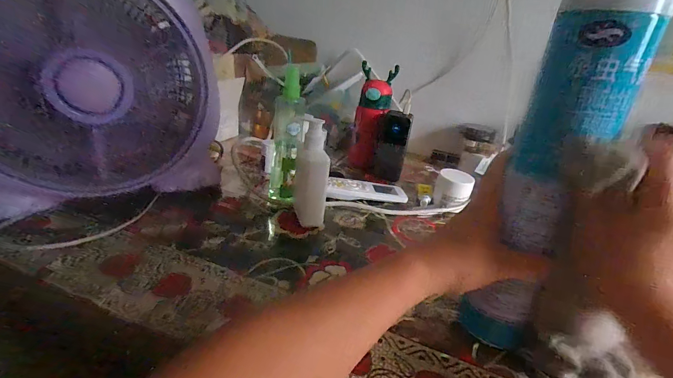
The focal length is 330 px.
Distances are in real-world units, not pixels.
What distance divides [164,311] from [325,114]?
1.812 ft

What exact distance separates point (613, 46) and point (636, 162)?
77 millimetres

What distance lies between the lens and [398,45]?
2.630ft

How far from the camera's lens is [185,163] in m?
0.501

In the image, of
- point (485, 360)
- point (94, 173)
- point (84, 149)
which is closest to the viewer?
point (485, 360)

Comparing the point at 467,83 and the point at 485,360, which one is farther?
the point at 467,83

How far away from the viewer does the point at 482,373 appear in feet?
0.966

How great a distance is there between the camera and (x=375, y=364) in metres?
0.288

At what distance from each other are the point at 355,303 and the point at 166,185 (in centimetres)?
36.5

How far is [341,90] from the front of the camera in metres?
0.766

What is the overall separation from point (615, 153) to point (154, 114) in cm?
53.9

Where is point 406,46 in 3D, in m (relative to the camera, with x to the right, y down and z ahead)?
(0.168, -0.342, 0.798)

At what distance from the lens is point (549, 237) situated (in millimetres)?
263

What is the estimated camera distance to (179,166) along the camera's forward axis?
495 mm

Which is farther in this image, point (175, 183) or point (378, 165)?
point (378, 165)

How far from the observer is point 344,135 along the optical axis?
2.611 feet

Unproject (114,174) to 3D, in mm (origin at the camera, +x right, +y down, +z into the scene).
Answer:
(-313, -20, 468)

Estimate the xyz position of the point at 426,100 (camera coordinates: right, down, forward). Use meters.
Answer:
(0.221, -0.218, 0.813)

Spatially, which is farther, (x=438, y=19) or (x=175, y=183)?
(x=438, y=19)

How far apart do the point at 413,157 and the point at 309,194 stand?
449mm

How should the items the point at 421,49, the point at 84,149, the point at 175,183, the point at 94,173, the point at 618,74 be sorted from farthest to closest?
1. the point at 421,49
2. the point at 175,183
3. the point at 94,173
4. the point at 84,149
5. the point at 618,74

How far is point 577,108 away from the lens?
0.232m

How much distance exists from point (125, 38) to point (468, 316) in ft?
1.841
